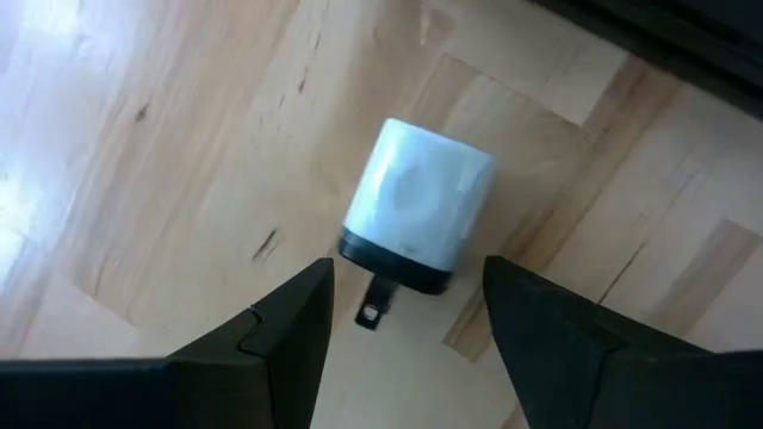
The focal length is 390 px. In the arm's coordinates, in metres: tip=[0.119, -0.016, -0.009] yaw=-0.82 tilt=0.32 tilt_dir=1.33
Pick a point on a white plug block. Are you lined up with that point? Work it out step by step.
White plug block: pixel (416, 221)
Going straight down, the gripper lands at: (417, 277)
Offset right in the image ≈ 0.001 m
Offset up in the image ≈ 0.018 m
Image right, in the arm's axes = (cos(yaw), sin(yaw)) = (cos(-0.82), sin(-0.82)) = (0.682, -0.731)
Image up, in the arm's axes = (-sin(yaw), cos(yaw)) = (0.731, 0.682)
Move = offset right * image right + offset up * image up = 0.001 * (0.682, -0.731) + 0.018 * (0.731, 0.682) = (0.014, 0.012) m
Target = tip + move = (0.119, -0.016) + (0.014, 0.012) = (0.133, -0.004) m
Distance to move = sqrt(0.014^2 + 0.012^2) = 0.018 m
Lined up (within 0.02 m)? 0.018 < 0.02, so yes
